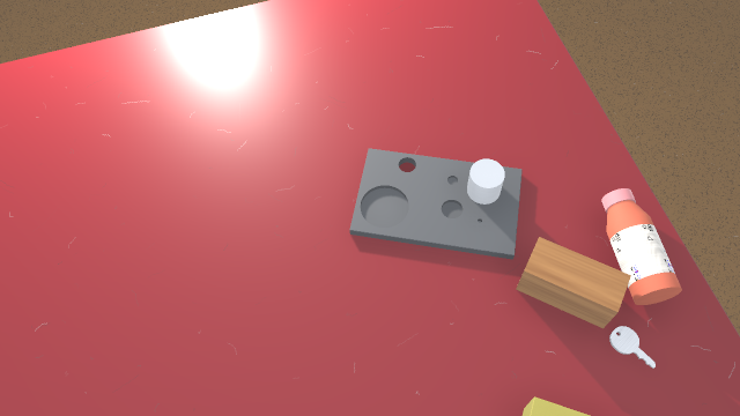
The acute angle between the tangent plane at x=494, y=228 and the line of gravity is 90°.
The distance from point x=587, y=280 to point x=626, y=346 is 8 centimetres.
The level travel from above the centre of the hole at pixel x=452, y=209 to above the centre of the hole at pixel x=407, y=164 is 7 centimetres.
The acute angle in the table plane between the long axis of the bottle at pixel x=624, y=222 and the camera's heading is 5°.
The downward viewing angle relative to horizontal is 61°.
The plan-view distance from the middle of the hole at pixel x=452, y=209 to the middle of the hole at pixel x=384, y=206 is 7 centimetres.
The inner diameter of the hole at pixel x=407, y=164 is 2 centimetres.
